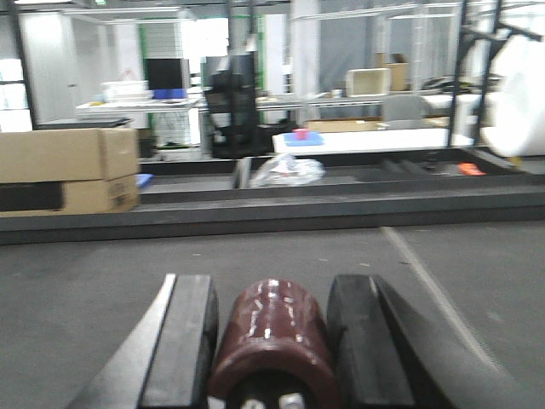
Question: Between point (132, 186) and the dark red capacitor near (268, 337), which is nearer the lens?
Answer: The dark red capacitor near (268, 337)

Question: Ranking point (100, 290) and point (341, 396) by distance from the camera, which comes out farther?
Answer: Point (100, 290)

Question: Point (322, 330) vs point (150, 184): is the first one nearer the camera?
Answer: Yes

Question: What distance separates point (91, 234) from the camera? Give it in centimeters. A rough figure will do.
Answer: 103 cm

